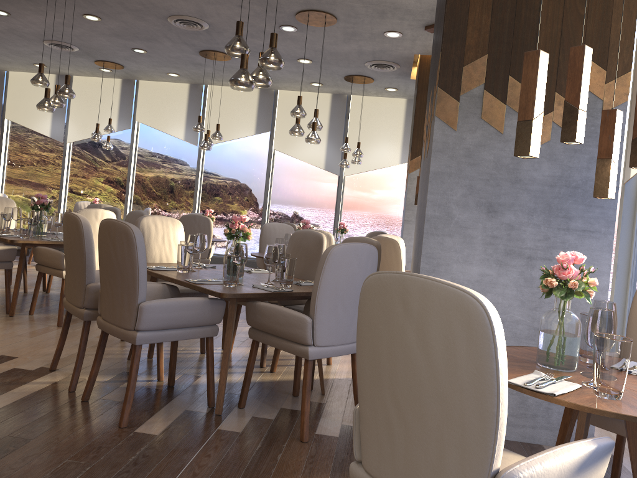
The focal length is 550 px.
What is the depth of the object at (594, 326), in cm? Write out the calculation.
Opposite edges: (609, 301), (583, 384)
True size ≈ 27.2 cm
Size in the image = √((609 − 583)² + (384 − 301)²) = 87 px
Distance from the camera = focal length × true size ÷ size in the image = 550 × 27.2 ÷ 87 = 172.0 cm
